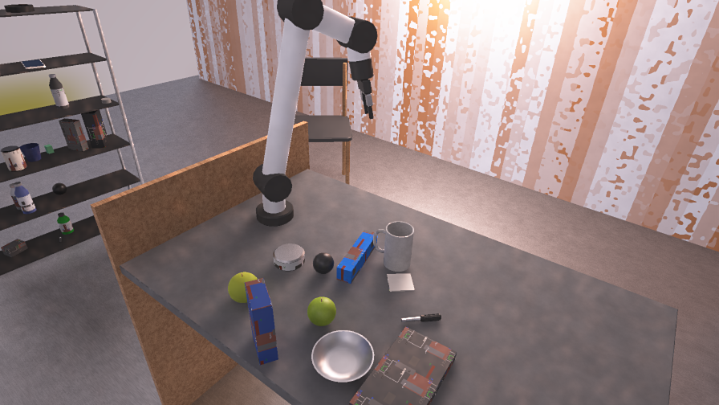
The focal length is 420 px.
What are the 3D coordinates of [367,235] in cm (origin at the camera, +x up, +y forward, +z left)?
(-9.4, 120.7, -2.4)

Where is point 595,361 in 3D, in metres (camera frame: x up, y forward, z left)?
(-0.342, 0.900, -0.508)

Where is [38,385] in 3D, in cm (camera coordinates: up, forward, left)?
(-69.8, 159.4, 122.8)

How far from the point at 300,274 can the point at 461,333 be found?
437 millimetres

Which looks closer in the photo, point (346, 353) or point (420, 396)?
point (420, 396)

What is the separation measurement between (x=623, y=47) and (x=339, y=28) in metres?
1.998

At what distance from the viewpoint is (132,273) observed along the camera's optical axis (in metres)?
1.102

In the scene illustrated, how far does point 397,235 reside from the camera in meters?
1.161

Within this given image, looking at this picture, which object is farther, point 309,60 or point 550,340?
point 309,60

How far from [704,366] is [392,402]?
172.0cm

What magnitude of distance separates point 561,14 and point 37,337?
10.409 ft

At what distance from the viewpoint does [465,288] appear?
3.558 ft

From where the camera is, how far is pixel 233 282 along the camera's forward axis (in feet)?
3.249

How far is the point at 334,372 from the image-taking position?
0.855 m

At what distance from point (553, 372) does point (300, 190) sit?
967 millimetres

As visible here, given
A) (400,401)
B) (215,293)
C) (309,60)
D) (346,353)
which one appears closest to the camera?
(400,401)

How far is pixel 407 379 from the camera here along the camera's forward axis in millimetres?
824

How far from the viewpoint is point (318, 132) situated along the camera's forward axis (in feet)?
8.656

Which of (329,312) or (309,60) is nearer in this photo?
(329,312)

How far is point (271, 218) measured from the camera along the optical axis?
128.7 cm

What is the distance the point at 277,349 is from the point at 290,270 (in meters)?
0.283

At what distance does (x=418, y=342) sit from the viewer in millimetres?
902

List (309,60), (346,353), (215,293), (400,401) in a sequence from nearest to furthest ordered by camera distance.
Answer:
(400,401) → (346,353) → (215,293) → (309,60)
